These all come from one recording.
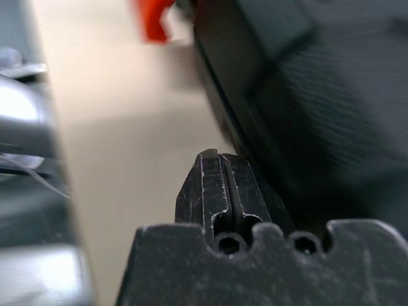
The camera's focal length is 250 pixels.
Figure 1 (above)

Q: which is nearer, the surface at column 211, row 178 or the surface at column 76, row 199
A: The surface at column 211, row 178.
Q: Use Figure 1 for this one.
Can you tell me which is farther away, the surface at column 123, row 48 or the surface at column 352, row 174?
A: The surface at column 123, row 48.
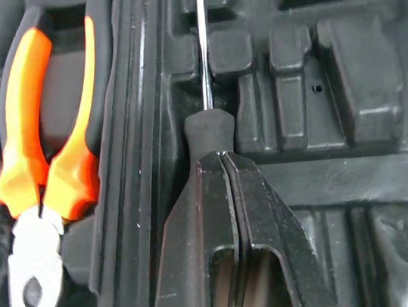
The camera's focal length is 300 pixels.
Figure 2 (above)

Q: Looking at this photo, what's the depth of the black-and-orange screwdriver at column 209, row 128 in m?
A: 0.109m.
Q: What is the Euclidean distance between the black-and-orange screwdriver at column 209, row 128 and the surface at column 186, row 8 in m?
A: 0.065m.
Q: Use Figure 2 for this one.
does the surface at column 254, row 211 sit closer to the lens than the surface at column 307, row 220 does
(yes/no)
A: Yes.
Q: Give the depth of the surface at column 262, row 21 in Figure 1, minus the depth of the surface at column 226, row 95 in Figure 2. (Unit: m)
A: -0.048m.
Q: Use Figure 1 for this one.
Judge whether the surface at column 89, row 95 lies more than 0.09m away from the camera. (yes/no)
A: Yes.
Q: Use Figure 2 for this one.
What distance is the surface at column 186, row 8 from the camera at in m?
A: 0.136m.
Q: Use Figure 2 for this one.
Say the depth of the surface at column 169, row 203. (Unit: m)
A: 0.106m.
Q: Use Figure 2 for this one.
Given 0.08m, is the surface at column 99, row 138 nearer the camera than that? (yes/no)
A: No.
